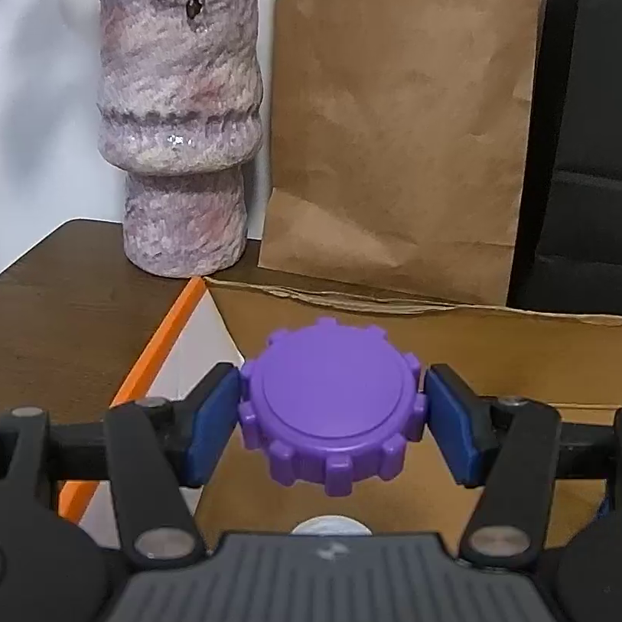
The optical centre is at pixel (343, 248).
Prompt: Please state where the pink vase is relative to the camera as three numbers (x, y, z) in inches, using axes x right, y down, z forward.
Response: [-4.2, -3.7, 14.9]

